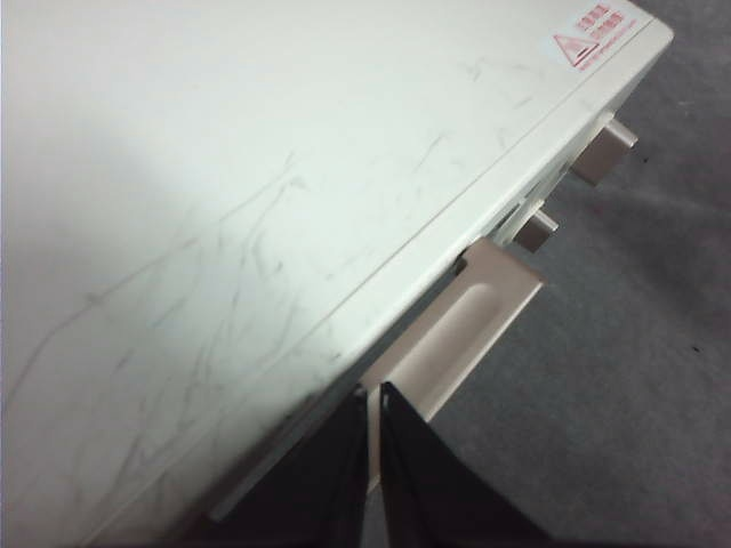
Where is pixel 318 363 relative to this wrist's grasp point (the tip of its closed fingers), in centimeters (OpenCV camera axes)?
(-1.5, -0.7, 0.9)

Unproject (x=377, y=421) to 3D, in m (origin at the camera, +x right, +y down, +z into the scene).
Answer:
(0.001, 0.038, 0.135)

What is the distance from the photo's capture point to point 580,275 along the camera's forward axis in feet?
1.353

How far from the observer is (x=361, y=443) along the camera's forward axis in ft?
0.325

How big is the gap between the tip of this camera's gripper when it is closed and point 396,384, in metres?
0.024

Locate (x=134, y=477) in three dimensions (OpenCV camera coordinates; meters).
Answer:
(-0.052, 0.044, 0.113)

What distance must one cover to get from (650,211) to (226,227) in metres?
0.422

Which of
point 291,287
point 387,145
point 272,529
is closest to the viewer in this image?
point 272,529

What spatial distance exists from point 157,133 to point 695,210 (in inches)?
18.40

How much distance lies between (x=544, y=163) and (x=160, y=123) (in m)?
0.125

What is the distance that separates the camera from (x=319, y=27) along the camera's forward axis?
0.188 meters

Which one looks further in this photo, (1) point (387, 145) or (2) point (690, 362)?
(2) point (690, 362)

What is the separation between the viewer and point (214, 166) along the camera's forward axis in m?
0.154

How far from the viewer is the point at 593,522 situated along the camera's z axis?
0.327 m

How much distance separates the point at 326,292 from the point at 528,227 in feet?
0.687

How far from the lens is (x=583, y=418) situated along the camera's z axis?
35.7cm

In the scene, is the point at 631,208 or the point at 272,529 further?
the point at 631,208

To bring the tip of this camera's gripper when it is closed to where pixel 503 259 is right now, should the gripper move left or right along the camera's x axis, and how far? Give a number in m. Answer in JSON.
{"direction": "right", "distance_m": 0.042}

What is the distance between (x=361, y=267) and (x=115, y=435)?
0.238 ft

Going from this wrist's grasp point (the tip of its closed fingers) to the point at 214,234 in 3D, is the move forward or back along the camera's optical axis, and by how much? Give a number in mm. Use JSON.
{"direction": "forward", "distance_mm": 21}

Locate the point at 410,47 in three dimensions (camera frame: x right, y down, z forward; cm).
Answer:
(1.3, -8.4, 19.2)

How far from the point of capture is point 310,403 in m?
0.129

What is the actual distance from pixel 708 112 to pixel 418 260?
1.735 feet

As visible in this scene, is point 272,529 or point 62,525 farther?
point 62,525

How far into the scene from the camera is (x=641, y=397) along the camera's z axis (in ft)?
1.219

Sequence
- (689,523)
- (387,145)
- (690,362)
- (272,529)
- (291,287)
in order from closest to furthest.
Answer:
(272,529) → (291,287) → (387,145) → (689,523) → (690,362)

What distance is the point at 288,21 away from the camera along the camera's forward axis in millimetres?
188
